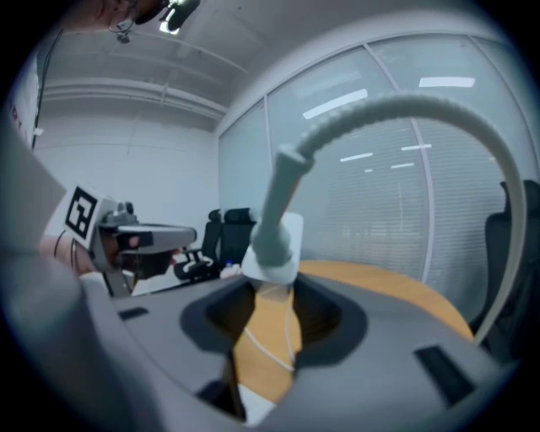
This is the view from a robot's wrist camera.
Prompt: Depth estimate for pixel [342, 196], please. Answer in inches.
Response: The depth is 29.0 inches.

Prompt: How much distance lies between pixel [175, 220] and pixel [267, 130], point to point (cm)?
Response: approx 167.5 centimetres

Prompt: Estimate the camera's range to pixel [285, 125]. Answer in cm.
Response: The camera is 98.2 centimetres from pixel [285, 125].

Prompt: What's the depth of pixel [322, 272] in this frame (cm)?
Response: That's 63.6 centimetres.

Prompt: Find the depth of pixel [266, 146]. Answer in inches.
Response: Maybe 45.5 inches.

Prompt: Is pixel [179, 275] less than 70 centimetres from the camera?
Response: Nope.

